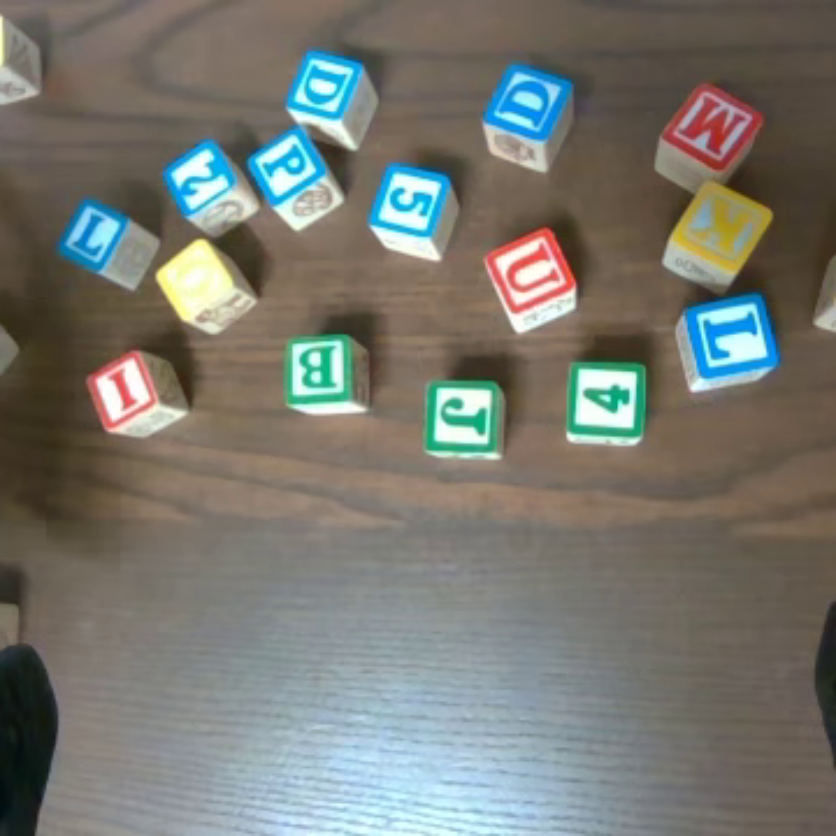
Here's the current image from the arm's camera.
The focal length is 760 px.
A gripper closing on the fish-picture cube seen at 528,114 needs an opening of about 3.6 centimeters.
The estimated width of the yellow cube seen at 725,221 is 3.0 centimeters.
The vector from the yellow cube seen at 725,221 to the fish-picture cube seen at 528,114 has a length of 9.4 centimeters.
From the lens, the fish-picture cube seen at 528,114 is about 32.3 centimeters away.
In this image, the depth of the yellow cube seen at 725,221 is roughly 30.0 centimeters.
